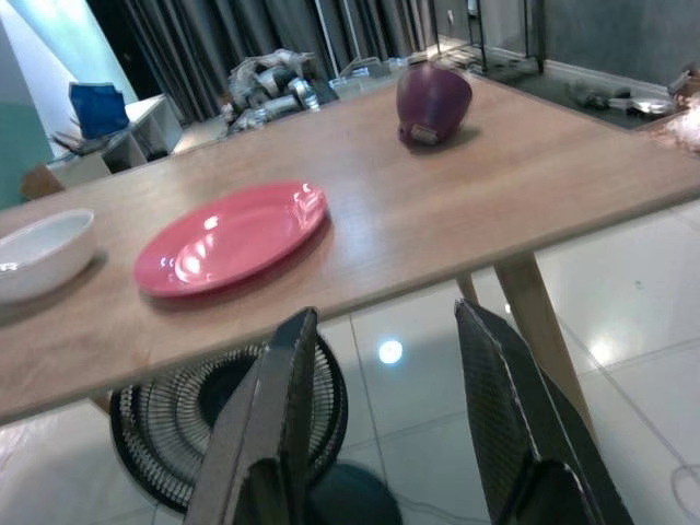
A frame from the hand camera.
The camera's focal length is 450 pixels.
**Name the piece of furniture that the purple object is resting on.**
A wooden table

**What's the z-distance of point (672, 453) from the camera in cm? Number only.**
85.8

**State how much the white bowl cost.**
I can't tell the bowl's price from the photo.

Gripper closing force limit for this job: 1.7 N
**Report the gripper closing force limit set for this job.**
The gripper closing force limit is 1.7 N.

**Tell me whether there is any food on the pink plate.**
No, the pink plate is empty.

